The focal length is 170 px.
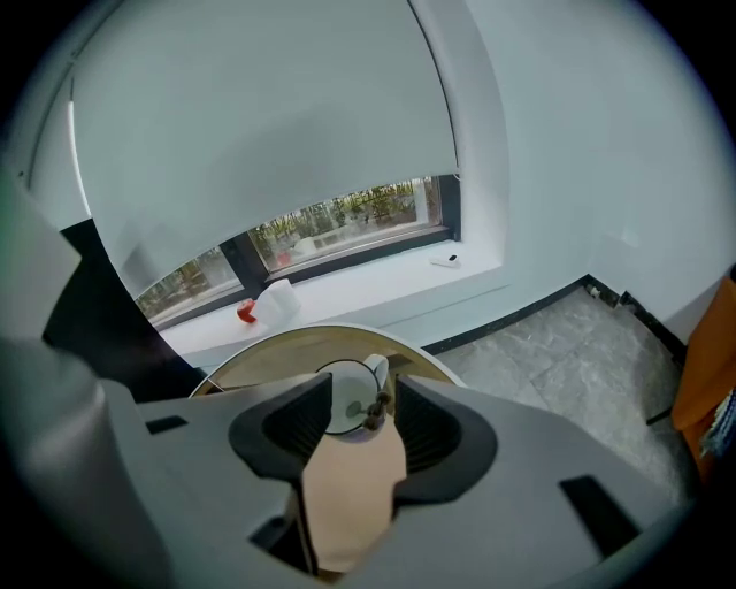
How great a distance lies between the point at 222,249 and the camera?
561 millimetres

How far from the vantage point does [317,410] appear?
78mm

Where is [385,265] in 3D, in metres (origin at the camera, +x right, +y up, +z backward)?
(0.077, 0.108, -0.667)

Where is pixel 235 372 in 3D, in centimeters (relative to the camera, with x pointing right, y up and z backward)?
(-31.6, -19.2, -34.2)

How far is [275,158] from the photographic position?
1.322 feet

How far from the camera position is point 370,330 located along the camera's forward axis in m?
0.33

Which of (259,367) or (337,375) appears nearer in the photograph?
(337,375)

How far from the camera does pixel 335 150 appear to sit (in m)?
0.42

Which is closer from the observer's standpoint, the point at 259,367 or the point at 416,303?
the point at 259,367

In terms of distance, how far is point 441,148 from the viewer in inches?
17.45

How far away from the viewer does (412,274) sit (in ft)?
1.86

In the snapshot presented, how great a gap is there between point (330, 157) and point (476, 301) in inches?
26.46

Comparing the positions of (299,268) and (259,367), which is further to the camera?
(299,268)

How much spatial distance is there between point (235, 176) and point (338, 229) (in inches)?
19.24

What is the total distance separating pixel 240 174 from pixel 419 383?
66.6 cm

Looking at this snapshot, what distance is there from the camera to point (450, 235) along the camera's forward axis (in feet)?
2.29

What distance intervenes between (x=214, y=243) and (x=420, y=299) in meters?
0.73
